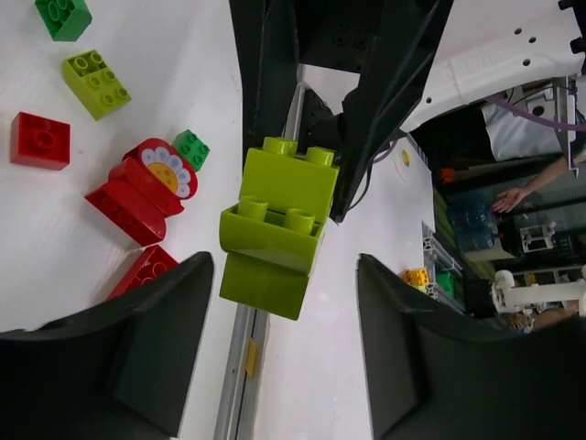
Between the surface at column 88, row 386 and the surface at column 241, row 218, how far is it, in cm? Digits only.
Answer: 6.2
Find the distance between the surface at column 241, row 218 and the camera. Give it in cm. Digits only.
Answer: 11.5
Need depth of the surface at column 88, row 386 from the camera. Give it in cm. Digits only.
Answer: 6.6
